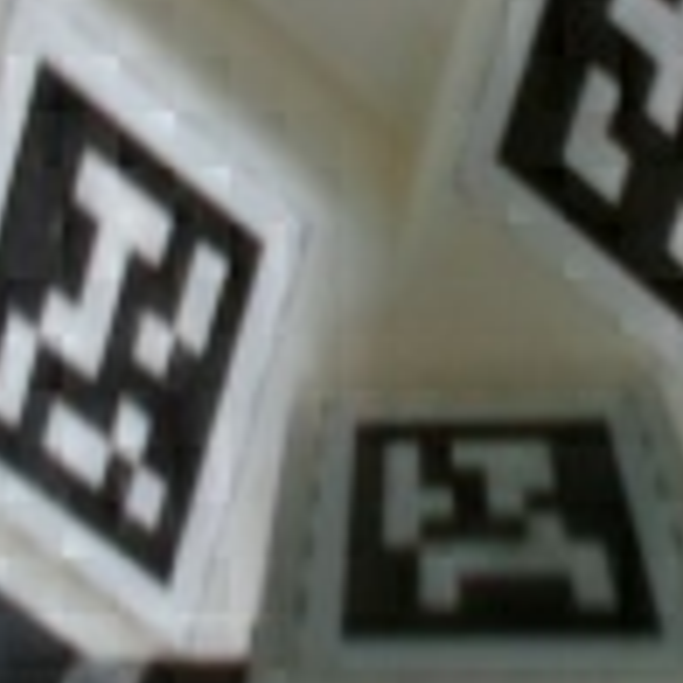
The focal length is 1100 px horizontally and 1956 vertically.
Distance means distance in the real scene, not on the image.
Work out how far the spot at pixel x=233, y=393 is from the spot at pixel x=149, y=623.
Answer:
1.4 cm
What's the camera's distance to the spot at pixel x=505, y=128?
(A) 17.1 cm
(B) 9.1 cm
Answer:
B
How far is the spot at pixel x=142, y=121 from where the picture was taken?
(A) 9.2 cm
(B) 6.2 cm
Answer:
A
